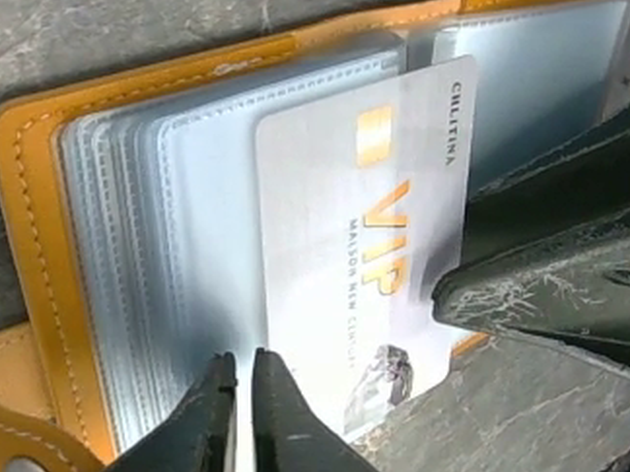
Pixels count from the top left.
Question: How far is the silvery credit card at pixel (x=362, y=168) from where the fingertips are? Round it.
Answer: 0.05 m

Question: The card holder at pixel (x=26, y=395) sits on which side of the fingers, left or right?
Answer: left

